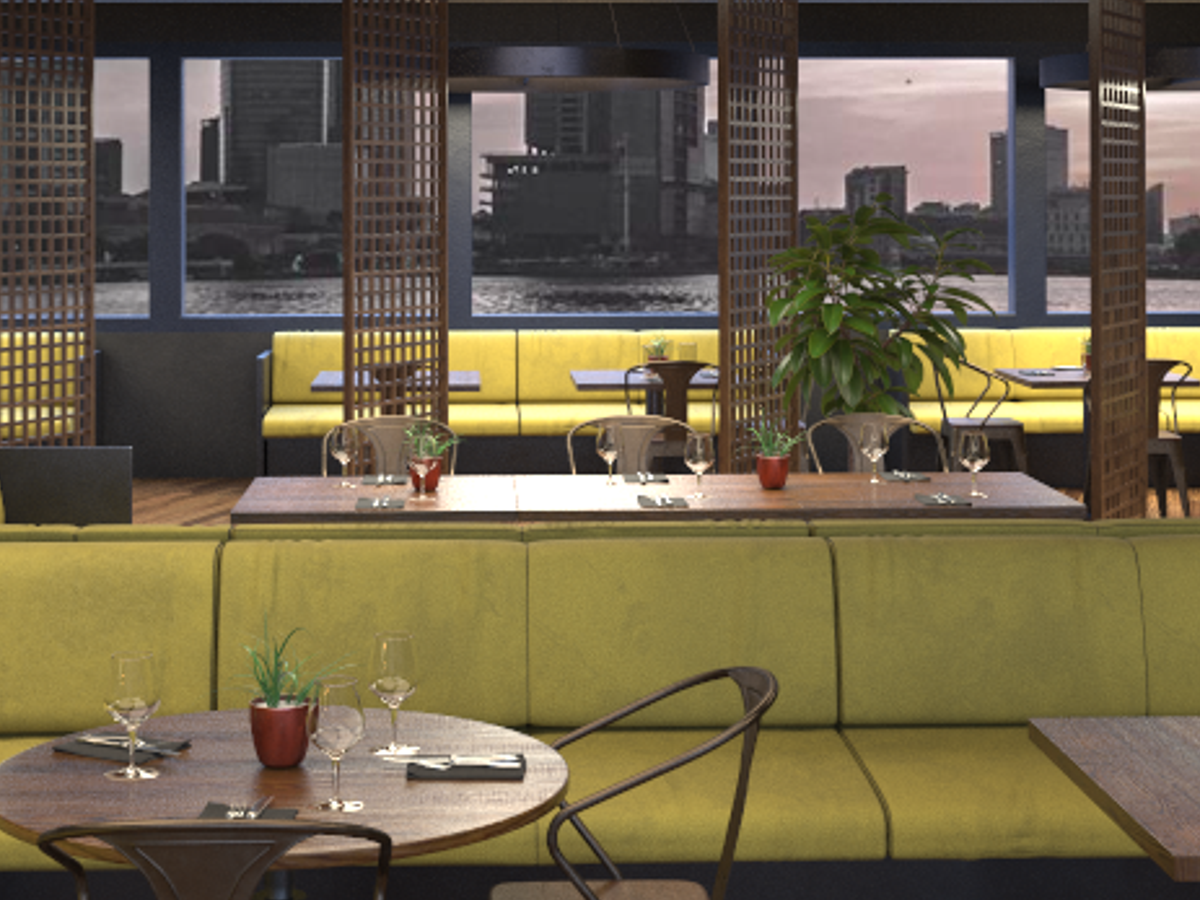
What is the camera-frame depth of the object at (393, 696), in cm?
414.1
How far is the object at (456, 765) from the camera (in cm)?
400.7
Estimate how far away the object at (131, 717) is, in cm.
397.4
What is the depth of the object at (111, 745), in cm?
414.4
